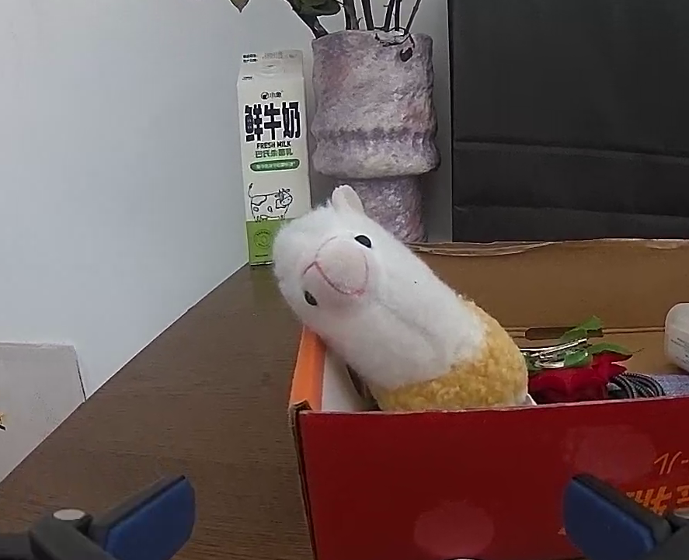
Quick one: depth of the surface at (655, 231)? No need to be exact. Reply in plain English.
In this image, the depth of the surface at (655, 231) is roughly 21 in.

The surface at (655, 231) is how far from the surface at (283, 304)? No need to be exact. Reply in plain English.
The surface at (283, 304) and the surface at (655, 231) sit about 15 in from each other.

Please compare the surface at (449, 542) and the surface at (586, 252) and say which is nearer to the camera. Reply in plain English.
From the camera's viewpoint, the closer of the surface at (449, 542) and the surface at (586, 252) is the surface at (449, 542).

